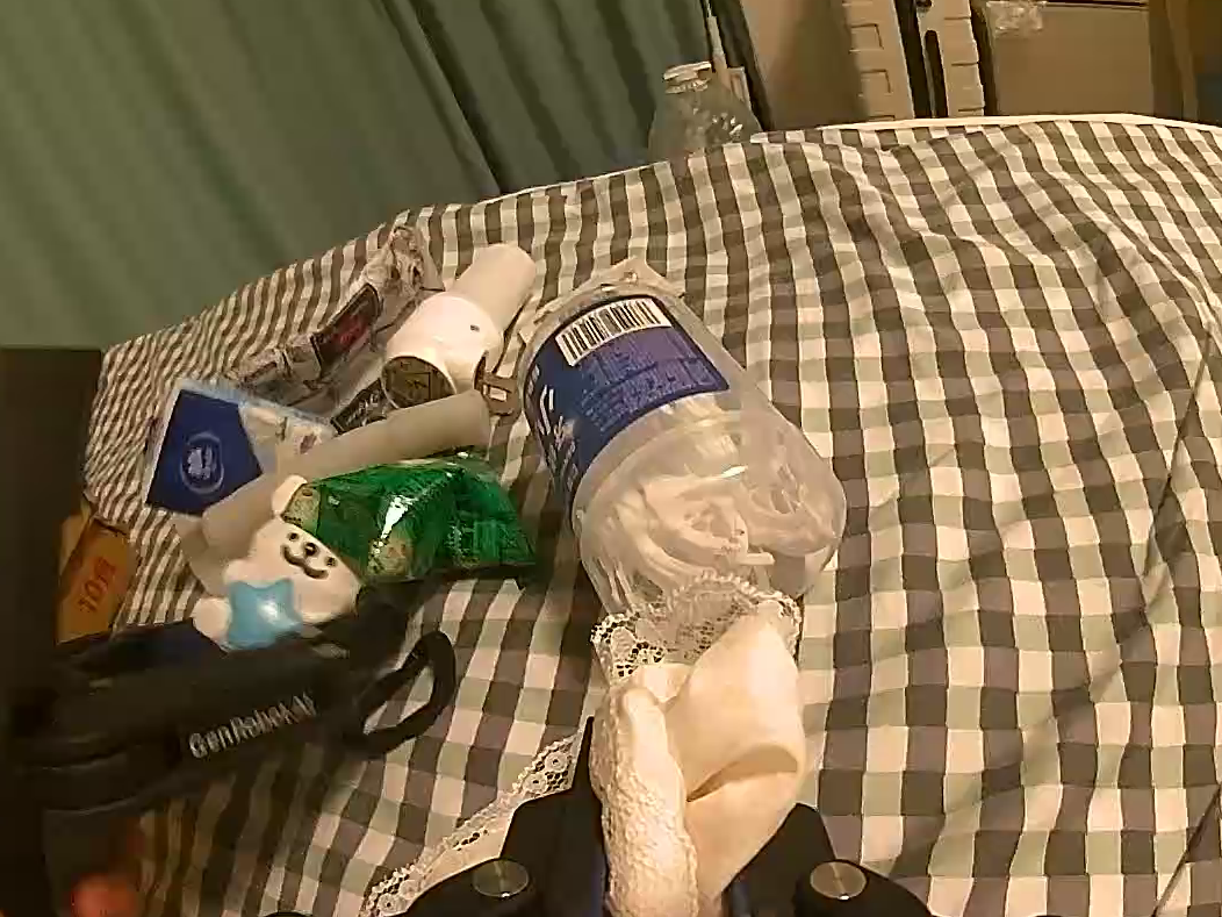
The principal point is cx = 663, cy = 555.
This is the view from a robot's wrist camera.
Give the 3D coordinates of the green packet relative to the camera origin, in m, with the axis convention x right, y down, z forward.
[-0.072, -0.011, 0.200]
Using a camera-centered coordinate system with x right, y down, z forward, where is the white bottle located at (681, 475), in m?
[0.003, -0.017, 0.157]
